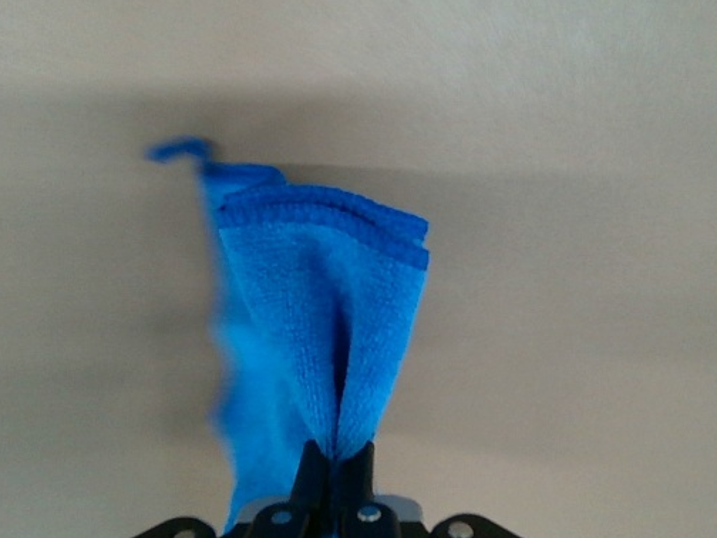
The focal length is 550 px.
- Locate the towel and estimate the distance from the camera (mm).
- (x=320, y=323), 169 mm
